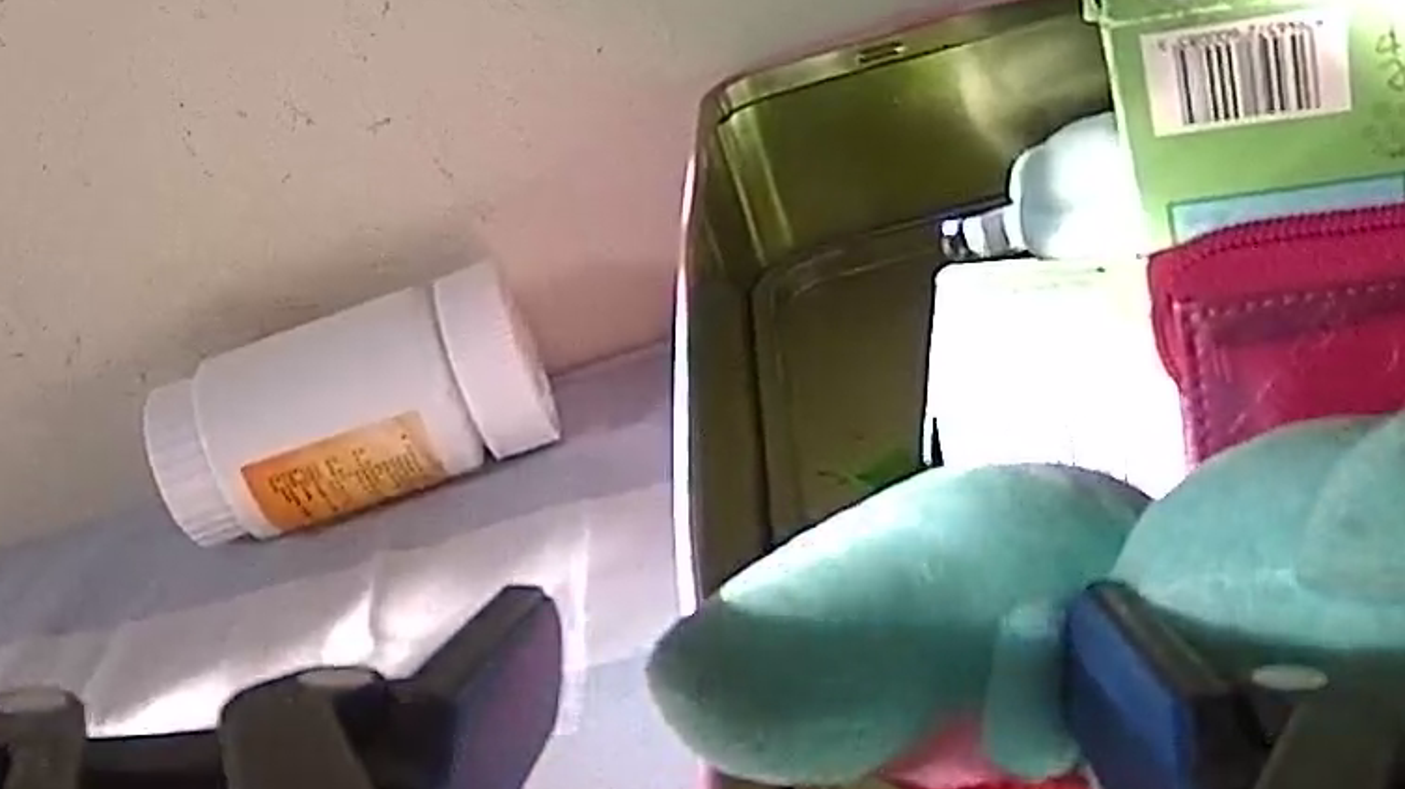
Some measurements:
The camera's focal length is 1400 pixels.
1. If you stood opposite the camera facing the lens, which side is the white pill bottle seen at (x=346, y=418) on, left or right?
right
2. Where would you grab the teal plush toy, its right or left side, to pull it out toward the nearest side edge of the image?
right
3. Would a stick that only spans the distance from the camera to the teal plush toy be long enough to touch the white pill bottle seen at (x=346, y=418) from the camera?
no
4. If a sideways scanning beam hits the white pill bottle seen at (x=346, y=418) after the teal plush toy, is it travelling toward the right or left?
left
